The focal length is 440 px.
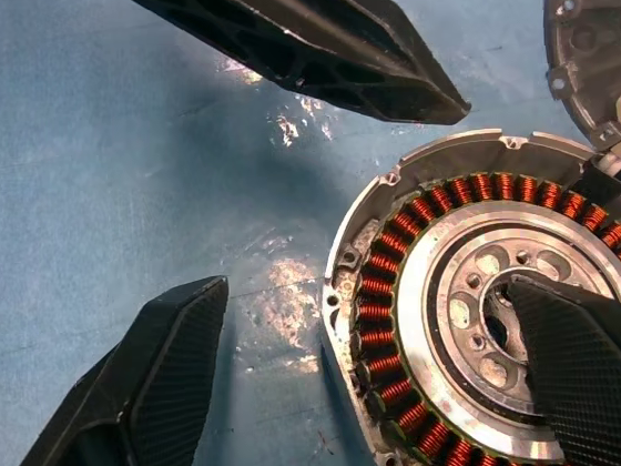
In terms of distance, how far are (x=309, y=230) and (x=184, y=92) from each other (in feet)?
0.231

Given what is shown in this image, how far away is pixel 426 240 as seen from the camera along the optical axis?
10.8cm

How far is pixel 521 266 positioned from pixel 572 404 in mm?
37

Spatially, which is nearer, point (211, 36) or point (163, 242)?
point (211, 36)

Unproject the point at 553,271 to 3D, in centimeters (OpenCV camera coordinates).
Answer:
(6.0, 0.9, 10.5)

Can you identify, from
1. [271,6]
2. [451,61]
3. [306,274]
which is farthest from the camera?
[451,61]

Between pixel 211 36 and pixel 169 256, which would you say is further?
pixel 169 256

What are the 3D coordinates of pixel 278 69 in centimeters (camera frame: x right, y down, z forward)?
(-0.7, -3.4, 9.2)

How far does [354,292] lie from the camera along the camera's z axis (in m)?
0.105

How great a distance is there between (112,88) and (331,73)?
106 millimetres

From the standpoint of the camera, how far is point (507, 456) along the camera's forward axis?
9.0 centimetres

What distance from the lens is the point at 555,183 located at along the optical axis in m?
0.117

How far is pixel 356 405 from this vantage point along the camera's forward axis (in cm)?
8.9

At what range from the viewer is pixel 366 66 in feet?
0.280

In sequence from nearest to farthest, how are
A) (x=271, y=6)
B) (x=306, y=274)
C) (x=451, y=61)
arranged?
(x=271, y=6) → (x=306, y=274) → (x=451, y=61)

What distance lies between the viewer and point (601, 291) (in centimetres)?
10.2

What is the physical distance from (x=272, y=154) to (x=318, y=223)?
0.030m

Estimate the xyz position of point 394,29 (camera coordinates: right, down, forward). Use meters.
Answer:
(0.016, -0.039, 0.083)

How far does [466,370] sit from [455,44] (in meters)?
0.131

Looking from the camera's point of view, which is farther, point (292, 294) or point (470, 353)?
point (292, 294)

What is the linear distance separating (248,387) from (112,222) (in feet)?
0.223

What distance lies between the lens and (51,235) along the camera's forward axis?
0.138 meters

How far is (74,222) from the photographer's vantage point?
0.140m
